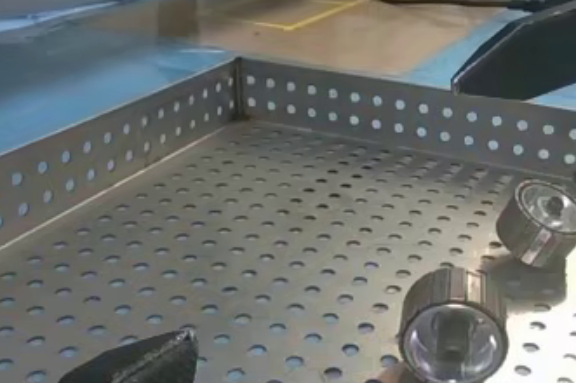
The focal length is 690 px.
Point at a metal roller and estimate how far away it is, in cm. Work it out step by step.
Location: (540, 225)
Endpoints: (519, 260), (561, 192)
Size in pixels = sqrt((561 - 519)^2 + (260 - 192)^2) = 80 px
Real size: about 3.6 cm
Distance = focal length * real size / size in pixels = 690 * 3.6 / 80 = 31.1 cm
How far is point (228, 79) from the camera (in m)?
0.438
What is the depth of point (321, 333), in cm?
25.6
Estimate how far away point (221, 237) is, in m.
0.319
